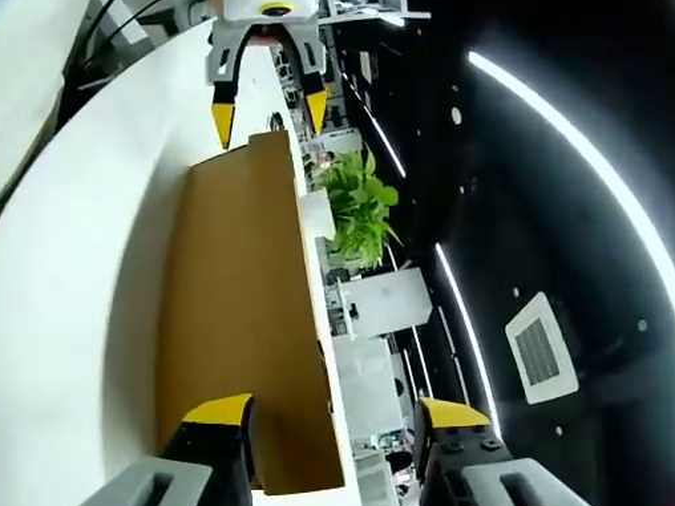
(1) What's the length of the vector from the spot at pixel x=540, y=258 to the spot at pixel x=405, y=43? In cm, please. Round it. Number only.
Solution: 362
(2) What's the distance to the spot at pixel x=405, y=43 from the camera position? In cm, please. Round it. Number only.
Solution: 336
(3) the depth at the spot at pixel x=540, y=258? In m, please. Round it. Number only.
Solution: 2.15
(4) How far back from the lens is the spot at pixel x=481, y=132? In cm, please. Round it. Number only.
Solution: 261
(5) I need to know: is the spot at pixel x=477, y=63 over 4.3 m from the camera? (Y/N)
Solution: N
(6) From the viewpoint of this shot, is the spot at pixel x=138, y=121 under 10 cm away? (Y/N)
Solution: N
